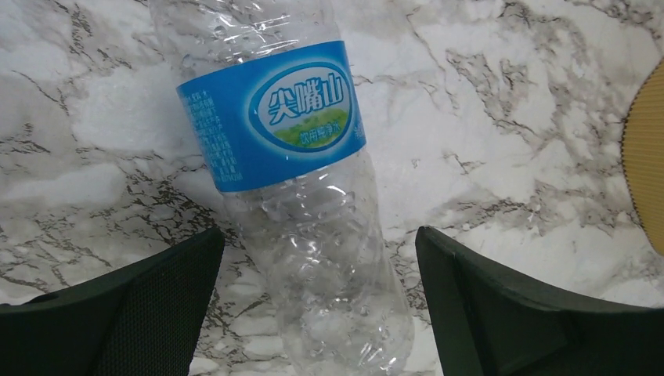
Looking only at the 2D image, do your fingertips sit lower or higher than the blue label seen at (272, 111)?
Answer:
lower
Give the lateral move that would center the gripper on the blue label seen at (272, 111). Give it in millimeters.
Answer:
left 12 mm
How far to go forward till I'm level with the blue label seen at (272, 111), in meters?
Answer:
0.006 m
